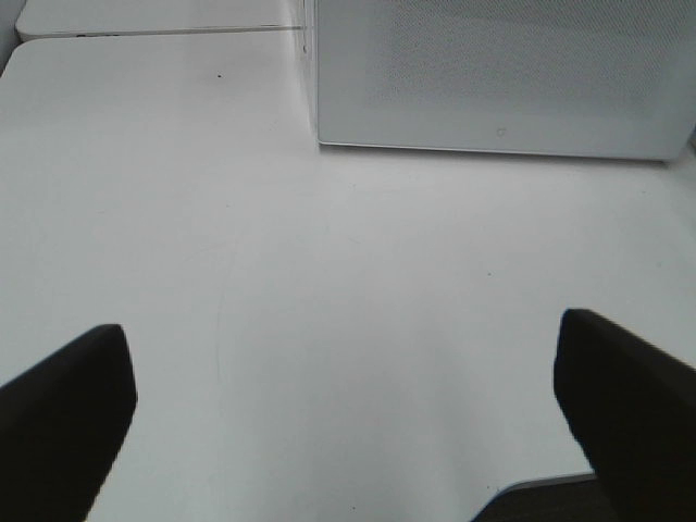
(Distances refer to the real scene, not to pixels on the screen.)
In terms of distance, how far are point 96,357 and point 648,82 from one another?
533 mm

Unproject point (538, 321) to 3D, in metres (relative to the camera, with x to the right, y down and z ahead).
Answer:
(0.151, 0.066, 0.423)

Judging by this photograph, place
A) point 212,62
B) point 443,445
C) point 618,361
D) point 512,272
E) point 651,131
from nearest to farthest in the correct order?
point 618,361
point 443,445
point 512,272
point 651,131
point 212,62

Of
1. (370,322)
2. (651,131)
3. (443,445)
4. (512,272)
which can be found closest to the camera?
(443,445)

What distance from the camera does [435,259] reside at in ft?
1.51

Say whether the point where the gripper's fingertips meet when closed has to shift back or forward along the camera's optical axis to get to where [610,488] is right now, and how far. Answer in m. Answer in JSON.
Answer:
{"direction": "back", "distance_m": 0.020}

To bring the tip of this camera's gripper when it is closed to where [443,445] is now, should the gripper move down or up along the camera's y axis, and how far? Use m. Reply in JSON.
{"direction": "down", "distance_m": 0.106}

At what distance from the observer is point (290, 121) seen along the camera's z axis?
0.58 m

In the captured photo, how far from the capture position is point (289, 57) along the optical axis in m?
0.67

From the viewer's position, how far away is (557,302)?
17.13 inches

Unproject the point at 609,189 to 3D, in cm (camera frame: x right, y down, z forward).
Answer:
(25.5, -4.6, 52.3)

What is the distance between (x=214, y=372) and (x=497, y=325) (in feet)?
0.71

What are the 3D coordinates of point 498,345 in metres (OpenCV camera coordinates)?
(0.116, 0.082, 0.408)

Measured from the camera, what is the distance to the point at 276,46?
27.02 inches

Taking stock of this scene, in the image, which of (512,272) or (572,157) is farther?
(572,157)

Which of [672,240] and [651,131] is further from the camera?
[651,131]

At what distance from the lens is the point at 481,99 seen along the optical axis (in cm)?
51.2

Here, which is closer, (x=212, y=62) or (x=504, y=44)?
(x=504, y=44)

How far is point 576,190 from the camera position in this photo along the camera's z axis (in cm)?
52.1

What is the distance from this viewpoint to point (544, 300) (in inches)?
17.15

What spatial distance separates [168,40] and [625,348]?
705 mm

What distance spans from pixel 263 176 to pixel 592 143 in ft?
1.08

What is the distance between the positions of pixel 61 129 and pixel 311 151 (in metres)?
0.26

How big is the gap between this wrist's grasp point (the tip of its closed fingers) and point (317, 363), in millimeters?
282

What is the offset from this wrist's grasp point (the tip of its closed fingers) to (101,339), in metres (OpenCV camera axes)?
(-0.049, -0.011, -0.011)

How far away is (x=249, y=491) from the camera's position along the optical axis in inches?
13.27

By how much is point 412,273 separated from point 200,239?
0.19 meters
